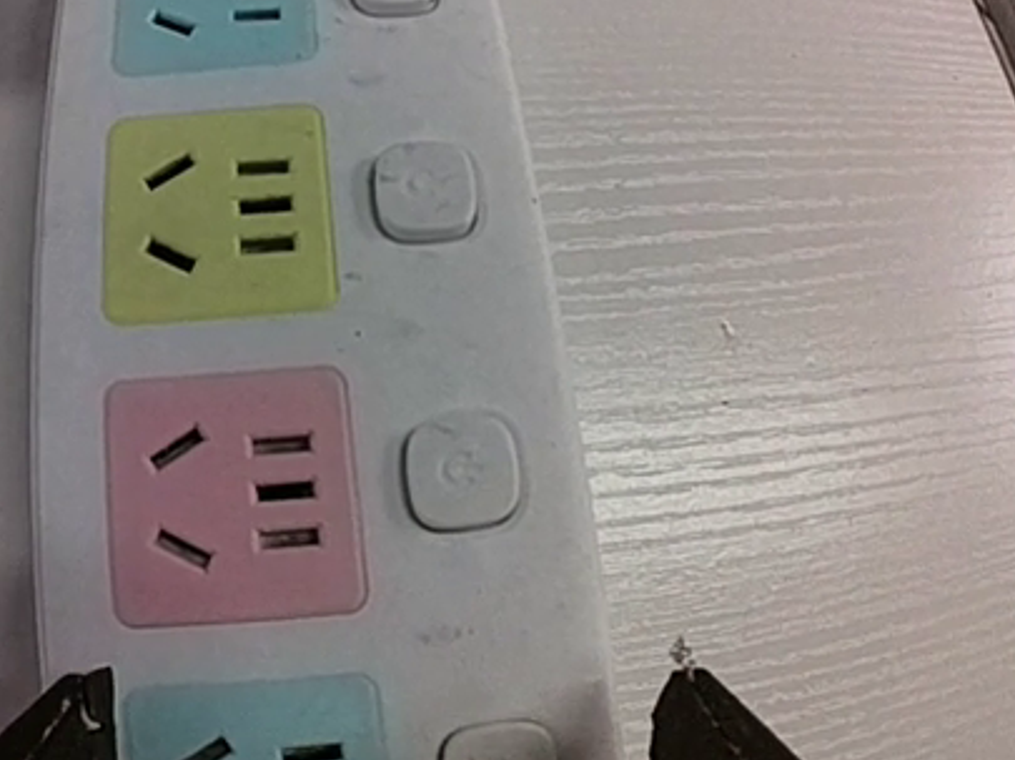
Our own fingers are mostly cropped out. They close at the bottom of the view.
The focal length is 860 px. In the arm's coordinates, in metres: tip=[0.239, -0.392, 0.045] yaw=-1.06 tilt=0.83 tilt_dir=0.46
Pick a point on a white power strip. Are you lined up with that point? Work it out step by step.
White power strip: pixel (319, 527)
Where the gripper would land if lowered vertically: (381, 721)
Offset right in the image ≈ -0.008 m
Offset up in the image ≈ 0.026 m
Image right, in the arm's axes = (cos(yaw), sin(yaw)) = (cos(-1.06), sin(-1.06)) = (0.489, -0.872)
Image up, in the arm's axes = (-sin(yaw), cos(yaw)) = (0.872, 0.489)
Move = offset right * image right + offset up * image up = -0.008 * (0.489, -0.872) + 0.026 * (0.872, 0.489) = (0.019, 0.020) m
Goal = tip + move = (0.239, -0.392) + (0.019, 0.020) = (0.258, -0.372) m
Length of the move = sqrt(0.019^2 + 0.020^2) = 0.028 m
Lined up (within 0.02 m)? 0.028 >= 0.02, so no
